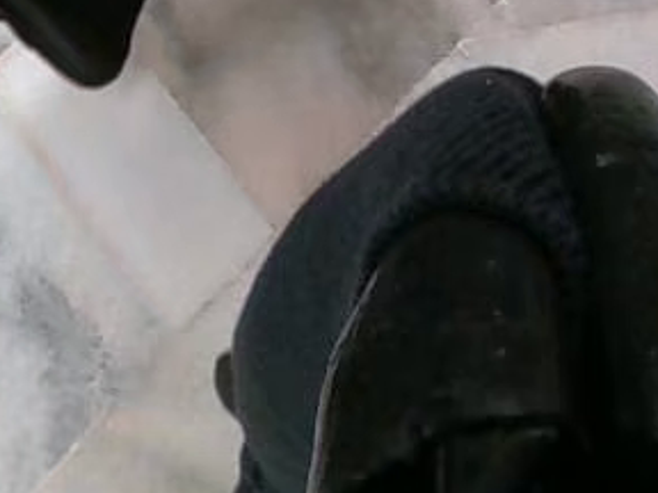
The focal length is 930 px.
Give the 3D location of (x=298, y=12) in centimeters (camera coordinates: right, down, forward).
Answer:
(-2.7, -20.9, 82.5)

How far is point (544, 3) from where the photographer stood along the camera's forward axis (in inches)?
31.65

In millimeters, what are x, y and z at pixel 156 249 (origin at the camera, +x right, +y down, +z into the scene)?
(-137, 1, 772)

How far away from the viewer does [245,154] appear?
786 millimetres

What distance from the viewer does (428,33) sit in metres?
0.806

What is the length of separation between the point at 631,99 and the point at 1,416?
736 millimetres

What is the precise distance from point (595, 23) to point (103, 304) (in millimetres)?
477

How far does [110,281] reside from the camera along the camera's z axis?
30.27 inches

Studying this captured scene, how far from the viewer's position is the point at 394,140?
8.2 centimetres

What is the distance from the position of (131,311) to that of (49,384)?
8.0 cm

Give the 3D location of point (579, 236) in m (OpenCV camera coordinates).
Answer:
(0.018, -0.001, 0.066)

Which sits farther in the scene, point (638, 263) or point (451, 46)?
point (451, 46)

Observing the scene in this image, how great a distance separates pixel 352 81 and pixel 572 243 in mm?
748

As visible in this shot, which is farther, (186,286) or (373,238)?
(186,286)

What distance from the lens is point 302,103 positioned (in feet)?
2.610

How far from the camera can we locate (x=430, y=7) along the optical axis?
32.05 inches

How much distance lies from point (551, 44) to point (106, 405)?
469mm

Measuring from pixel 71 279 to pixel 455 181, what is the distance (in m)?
0.738

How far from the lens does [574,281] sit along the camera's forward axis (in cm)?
6.4

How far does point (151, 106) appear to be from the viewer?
810 millimetres
